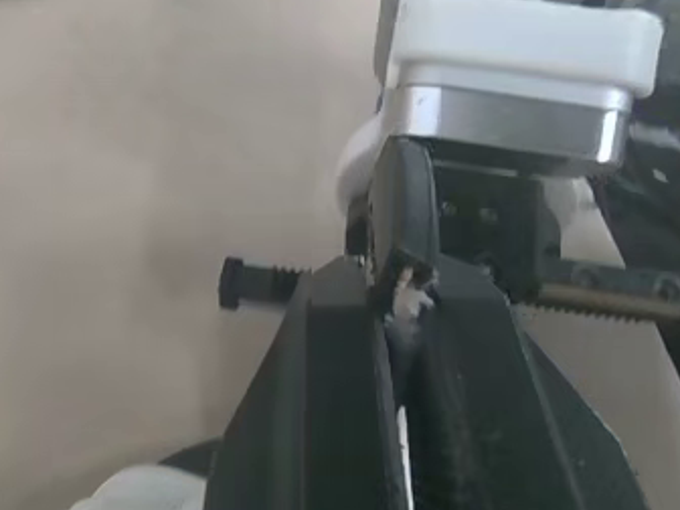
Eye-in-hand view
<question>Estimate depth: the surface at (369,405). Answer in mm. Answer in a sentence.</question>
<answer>From the lens, the surface at (369,405) is about 67 mm away.</answer>
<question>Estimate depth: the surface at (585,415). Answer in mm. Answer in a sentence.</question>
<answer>From the lens, the surface at (585,415) is about 70 mm away.</answer>
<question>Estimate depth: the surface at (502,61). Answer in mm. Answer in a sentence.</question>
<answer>From the lens, the surface at (502,61) is about 139 mm away.</answer>
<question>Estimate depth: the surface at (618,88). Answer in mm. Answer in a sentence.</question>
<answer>From the lens, the surface at (618,88) is about 140 mm away.</answer>
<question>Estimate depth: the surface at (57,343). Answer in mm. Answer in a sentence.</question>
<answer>From the lens, the surface at (57,343) is about 203 mm away.</answer>
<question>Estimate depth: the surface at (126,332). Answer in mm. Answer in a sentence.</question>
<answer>From the lens, the surface at (126,332) is about 215 mm away.</answer>
